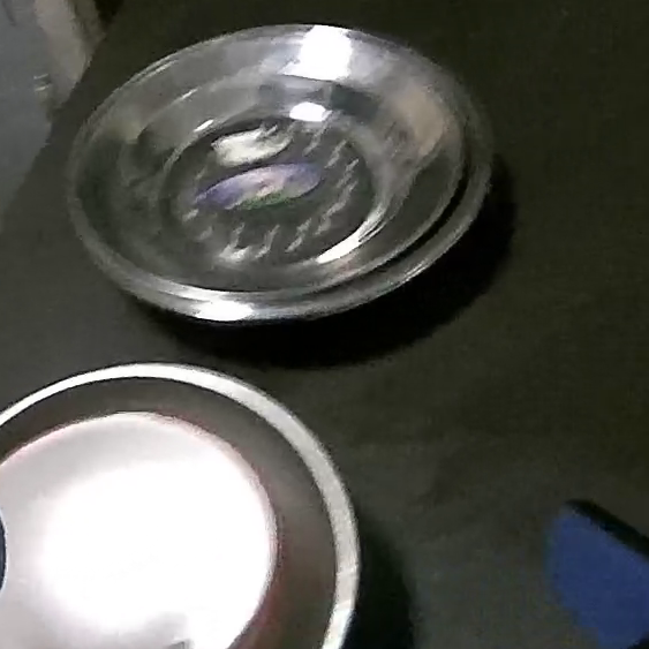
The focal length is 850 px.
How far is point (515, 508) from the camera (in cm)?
27.8
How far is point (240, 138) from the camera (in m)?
0.39
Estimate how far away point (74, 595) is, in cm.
22.2
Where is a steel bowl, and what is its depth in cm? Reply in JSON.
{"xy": [281, 165], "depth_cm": 38.0}
